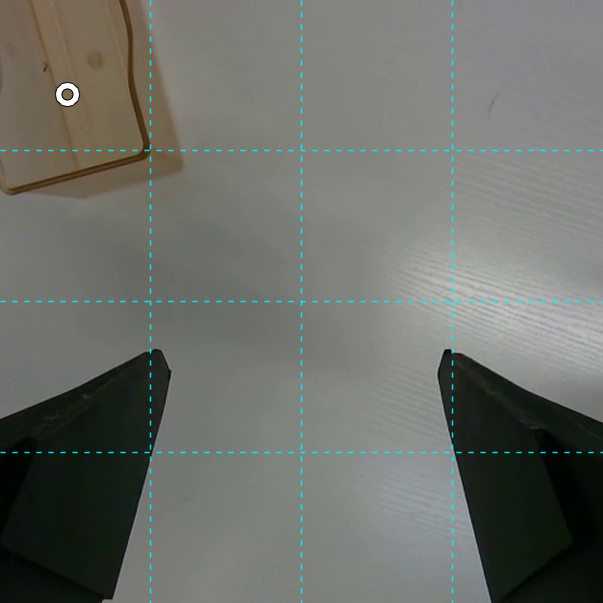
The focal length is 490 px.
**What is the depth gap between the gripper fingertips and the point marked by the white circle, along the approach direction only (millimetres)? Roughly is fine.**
208 mm.

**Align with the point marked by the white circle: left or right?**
Left.

